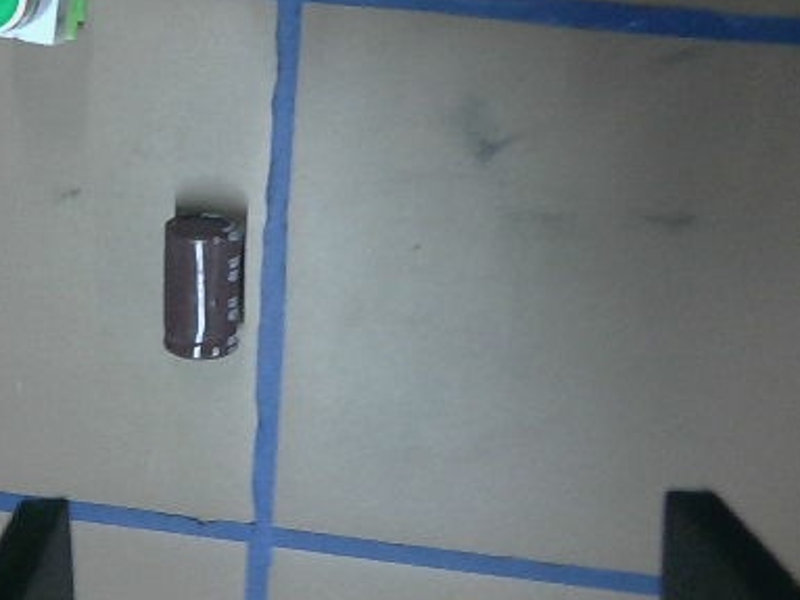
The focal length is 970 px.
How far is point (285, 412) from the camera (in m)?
0.41
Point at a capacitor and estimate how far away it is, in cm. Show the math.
Pixel: (205, 243)
Edge pixels: (203, 214), (203, 358)
Apparent size = 358 - 214 = 144 px
True size ≈ 5.6 cm
Distance from the camera = focal length × true size / apparent size = 970 × 5.6 / 144 = 37.7 cm
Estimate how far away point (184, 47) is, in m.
0.38
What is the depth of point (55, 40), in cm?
34.8
